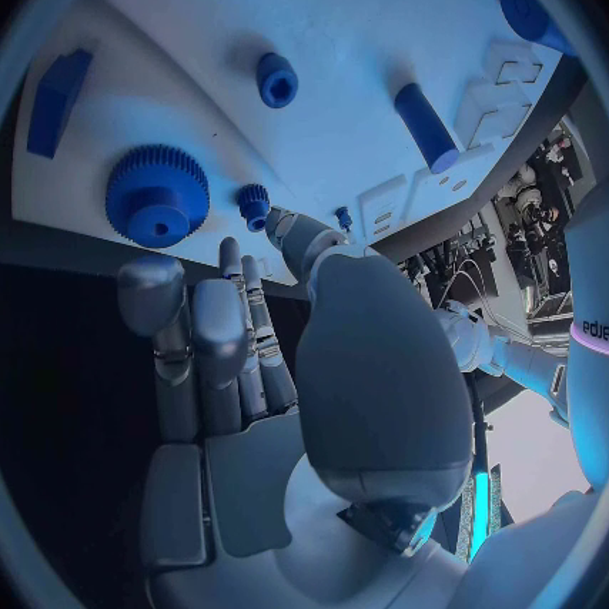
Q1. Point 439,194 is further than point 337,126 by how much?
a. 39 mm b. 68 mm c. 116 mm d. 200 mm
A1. c

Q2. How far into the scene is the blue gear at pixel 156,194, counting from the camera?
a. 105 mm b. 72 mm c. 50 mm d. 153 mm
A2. b

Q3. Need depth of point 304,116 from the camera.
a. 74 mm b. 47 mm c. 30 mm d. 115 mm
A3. a

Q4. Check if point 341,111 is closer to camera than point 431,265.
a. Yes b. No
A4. a

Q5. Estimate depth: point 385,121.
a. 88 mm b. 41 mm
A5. a

